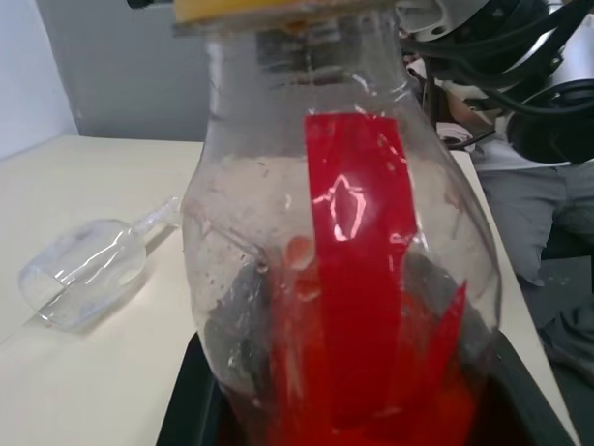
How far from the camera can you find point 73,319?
303 millimetres

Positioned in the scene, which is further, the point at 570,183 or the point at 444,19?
the point at 570,183

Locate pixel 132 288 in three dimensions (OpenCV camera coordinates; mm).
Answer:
(-140, 56, 325)

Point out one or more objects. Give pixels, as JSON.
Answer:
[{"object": "clear wine glass", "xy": [86, 269]}]

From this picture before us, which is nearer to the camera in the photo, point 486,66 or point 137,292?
point 486,66

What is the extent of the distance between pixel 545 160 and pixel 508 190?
77.6cm

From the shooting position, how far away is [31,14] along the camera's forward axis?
30.22 inches

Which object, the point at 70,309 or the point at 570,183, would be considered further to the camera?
the point at 570,183

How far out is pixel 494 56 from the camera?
0.740 ft

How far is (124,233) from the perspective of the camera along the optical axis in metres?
0.372

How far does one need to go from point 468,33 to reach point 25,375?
0.363m

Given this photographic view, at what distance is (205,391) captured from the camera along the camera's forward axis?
0.217ft

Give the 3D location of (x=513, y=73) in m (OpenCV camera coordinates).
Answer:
(0.131, -0.091, 0.229)

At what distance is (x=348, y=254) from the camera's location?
0.225 ft

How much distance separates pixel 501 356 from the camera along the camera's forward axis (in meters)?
0.070

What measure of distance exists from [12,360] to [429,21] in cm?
36.0

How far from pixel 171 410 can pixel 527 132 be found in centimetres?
28.6

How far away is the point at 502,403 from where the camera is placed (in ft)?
0.211
